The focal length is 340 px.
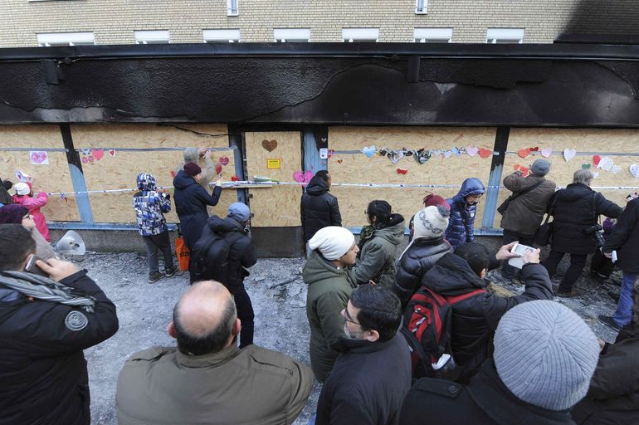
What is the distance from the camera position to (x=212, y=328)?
1541 millimetres

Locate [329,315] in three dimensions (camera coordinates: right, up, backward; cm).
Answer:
(7, -79, -258)

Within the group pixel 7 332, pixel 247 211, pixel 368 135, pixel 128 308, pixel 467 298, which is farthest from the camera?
pixel 368 135

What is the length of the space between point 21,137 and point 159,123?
8.97 ft

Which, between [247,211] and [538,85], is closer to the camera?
[247,211]

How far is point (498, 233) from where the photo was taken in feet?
21.4

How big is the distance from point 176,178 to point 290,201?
2121 millimetres

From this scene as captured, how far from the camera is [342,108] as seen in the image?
581 cm

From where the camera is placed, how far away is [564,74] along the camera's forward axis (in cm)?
549

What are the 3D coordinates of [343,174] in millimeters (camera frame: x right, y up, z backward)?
(462, 714, -6366)

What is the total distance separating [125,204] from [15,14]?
12.4 metres

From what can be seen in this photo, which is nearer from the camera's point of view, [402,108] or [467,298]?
[467,298]

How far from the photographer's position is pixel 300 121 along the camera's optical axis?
5893 mm

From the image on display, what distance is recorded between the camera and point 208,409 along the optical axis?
1.46 meters

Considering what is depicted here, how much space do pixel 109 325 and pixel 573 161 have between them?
7238 millimetres

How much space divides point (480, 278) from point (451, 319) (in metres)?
0.37

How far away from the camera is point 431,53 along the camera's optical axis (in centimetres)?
544

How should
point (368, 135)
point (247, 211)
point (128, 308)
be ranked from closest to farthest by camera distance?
point (247, 211) → point (128, 308) → point (368, 135)

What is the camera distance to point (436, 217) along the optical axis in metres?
2.98

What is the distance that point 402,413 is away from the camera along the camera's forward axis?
1455 mm

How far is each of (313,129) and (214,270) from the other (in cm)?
346

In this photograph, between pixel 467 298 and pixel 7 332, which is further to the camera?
pixel 467 298

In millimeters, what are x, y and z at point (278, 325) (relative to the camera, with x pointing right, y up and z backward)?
(-572, -1576, -4661)
